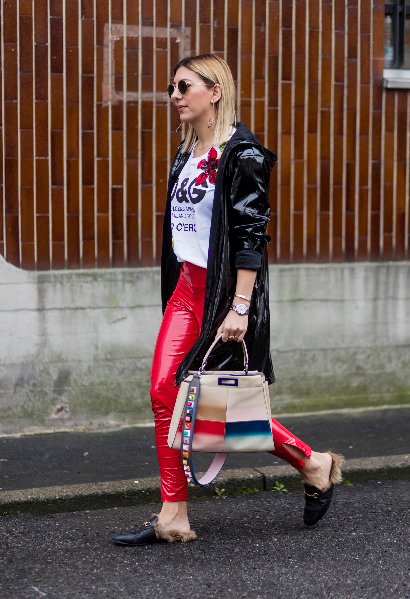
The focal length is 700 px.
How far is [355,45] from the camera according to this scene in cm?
551

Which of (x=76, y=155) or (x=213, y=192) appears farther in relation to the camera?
(x=76, y=155)

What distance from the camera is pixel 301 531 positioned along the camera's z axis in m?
3.44

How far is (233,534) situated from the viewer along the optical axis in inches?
133

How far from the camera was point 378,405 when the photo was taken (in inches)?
225

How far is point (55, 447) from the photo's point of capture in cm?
466

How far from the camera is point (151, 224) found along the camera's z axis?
5223mm

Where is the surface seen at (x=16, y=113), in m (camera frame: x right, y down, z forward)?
(-1.33, -1.31, 4.91)

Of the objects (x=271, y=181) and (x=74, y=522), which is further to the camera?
(x=271, y=181)

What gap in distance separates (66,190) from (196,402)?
2620 mm

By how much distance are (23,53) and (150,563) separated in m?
3.56

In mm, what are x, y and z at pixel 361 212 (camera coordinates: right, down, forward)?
(1269, -704, 5684)

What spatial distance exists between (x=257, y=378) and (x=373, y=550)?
39.0 inches

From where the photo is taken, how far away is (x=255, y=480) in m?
4.04

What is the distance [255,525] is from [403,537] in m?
0.72

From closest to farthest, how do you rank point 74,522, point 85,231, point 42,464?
point 74,522
point 42,464
point 85,231

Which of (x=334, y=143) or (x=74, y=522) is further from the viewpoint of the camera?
(x=334, y=143)

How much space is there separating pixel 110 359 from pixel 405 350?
96.2 inches

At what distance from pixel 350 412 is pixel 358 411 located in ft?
0.26

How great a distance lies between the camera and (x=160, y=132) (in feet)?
17.0

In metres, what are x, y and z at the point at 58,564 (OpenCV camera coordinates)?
(-0.64, 1.15, 3.04)

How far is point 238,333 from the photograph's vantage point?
9.91ft

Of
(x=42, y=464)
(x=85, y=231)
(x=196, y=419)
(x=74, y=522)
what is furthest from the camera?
(x=85, y=231)
